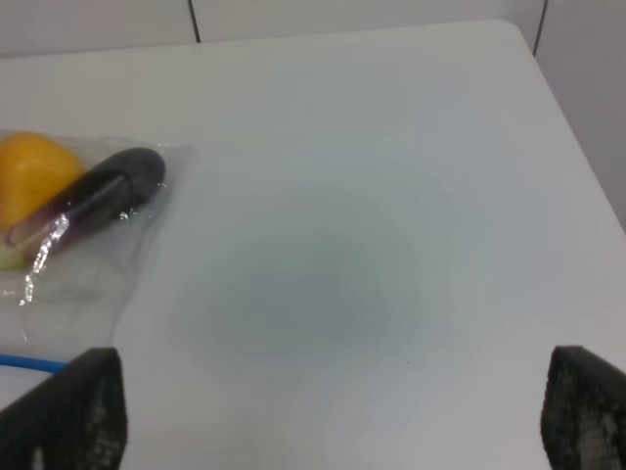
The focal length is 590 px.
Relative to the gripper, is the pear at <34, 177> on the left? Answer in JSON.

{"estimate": true}

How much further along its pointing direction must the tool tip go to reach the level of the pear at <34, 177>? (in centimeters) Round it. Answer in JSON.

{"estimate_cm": 36}

